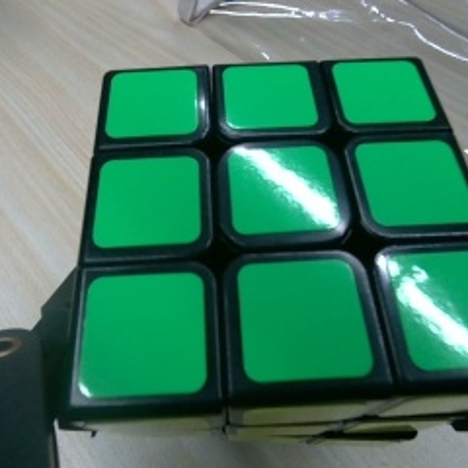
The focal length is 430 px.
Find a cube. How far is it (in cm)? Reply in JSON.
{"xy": [281, 197], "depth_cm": 7.3}
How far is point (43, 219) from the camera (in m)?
0.17
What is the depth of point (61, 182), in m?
0.18
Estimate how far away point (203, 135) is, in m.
0.08
